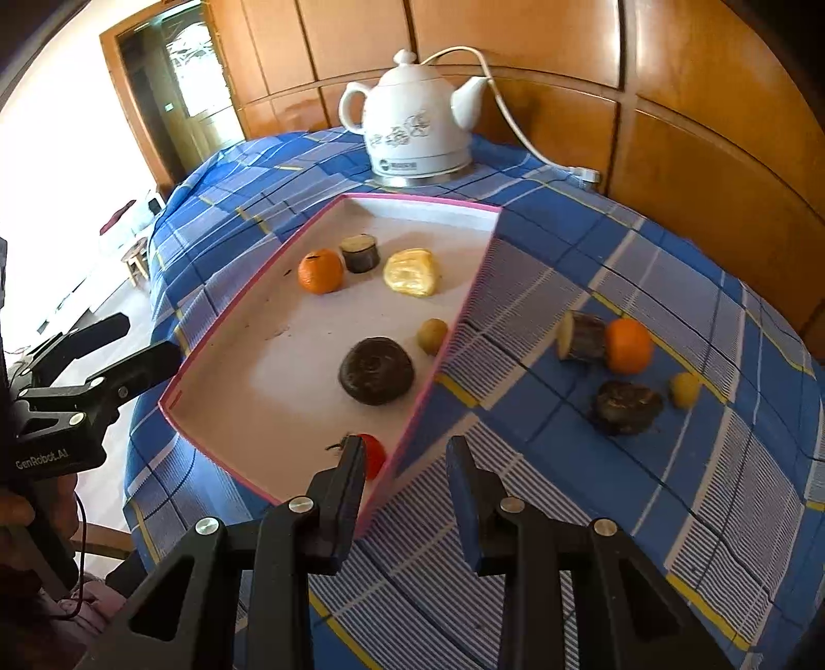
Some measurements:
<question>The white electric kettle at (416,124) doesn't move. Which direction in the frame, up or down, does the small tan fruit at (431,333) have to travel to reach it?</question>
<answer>up</answer>
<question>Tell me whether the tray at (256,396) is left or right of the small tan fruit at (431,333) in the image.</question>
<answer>left</answer>
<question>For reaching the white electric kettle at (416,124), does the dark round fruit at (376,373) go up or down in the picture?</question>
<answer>up</answer>
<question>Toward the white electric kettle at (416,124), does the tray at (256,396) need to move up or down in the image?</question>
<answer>up</answer>
